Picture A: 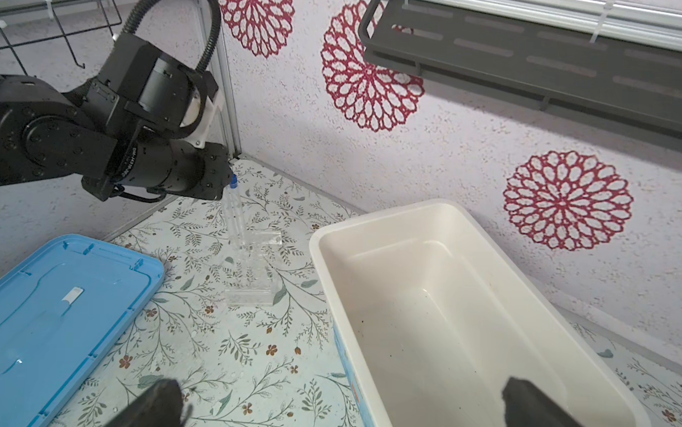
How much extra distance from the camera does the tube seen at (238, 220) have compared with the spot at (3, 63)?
0.212 m.
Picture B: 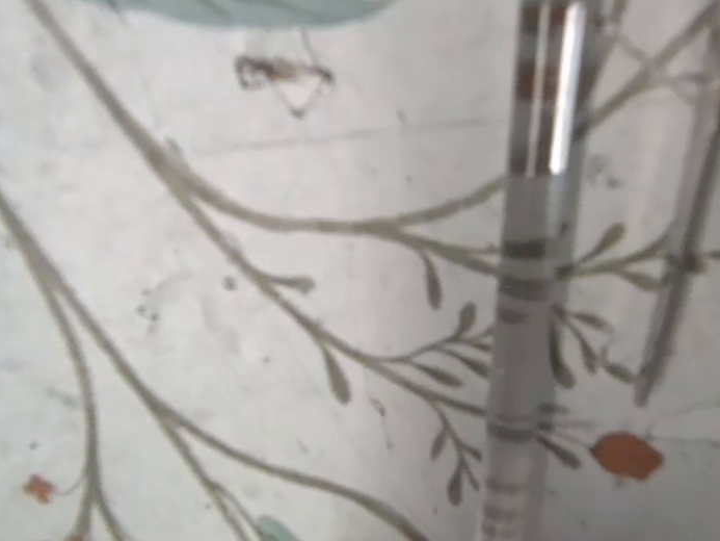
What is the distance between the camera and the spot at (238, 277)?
0.080 m.
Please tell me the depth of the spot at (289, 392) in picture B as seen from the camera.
0.085 m.
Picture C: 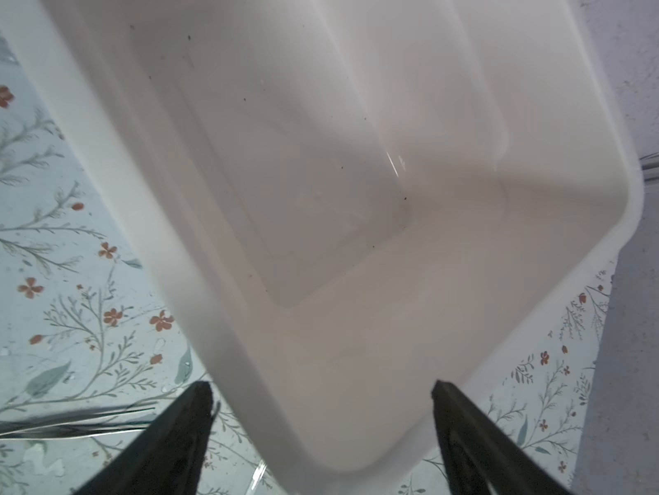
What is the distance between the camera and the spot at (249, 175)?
0.254 m.
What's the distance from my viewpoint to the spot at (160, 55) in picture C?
0.233 m.
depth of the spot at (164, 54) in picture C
0.234 m.
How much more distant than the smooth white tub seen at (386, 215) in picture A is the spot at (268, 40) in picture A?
0.209 m.
